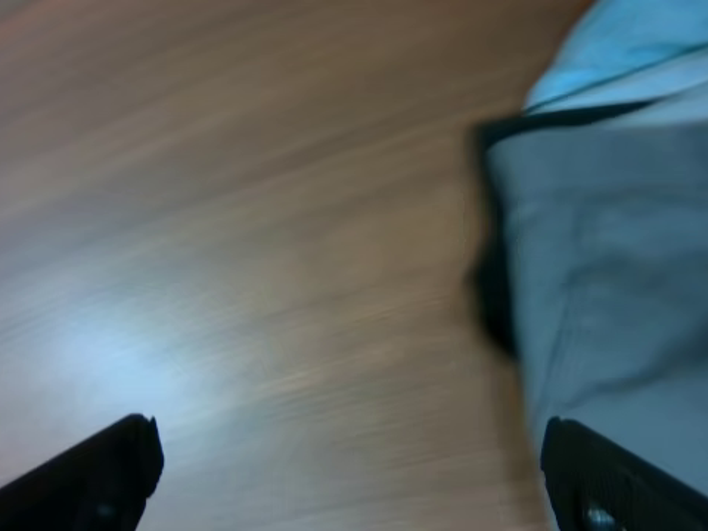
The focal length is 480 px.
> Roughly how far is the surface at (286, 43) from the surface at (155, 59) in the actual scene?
Around 4.4 in.
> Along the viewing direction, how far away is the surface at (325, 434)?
Around 12.6 in.
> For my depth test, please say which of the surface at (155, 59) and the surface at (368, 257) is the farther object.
The surface at (155, 59).
